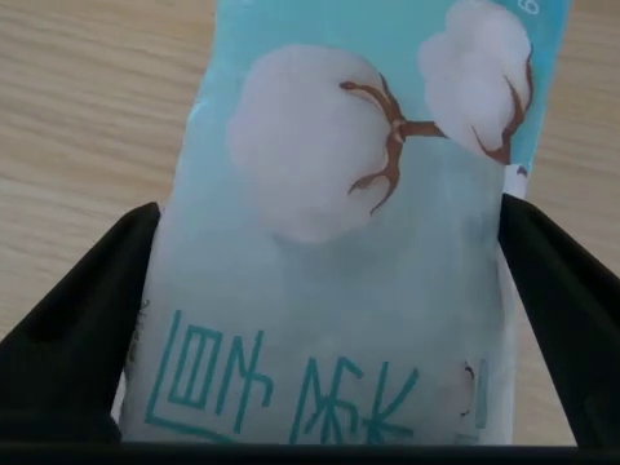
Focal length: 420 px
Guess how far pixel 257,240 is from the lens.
0.090 metres

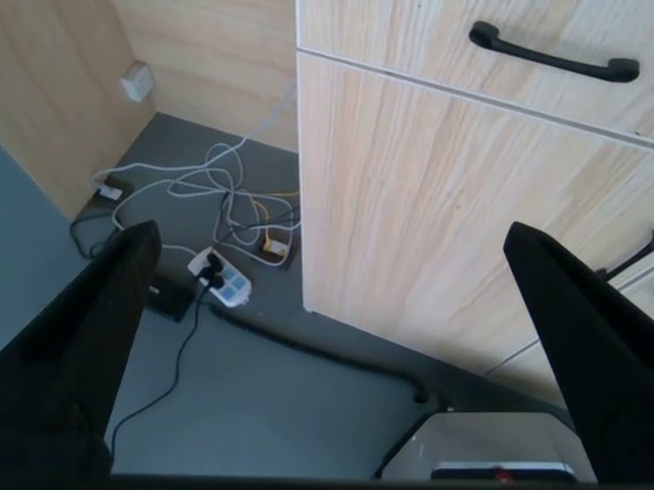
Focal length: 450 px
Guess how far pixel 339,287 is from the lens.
0.888 metres

